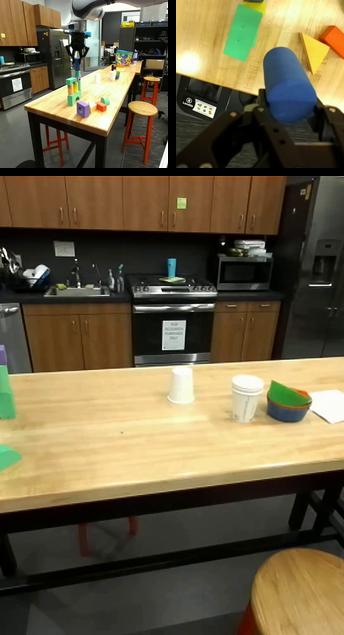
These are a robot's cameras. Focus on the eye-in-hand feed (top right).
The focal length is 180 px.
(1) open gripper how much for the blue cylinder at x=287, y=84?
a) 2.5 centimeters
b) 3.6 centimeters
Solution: b)
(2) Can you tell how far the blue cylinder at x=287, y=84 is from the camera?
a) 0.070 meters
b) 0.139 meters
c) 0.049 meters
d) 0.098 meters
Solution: b)
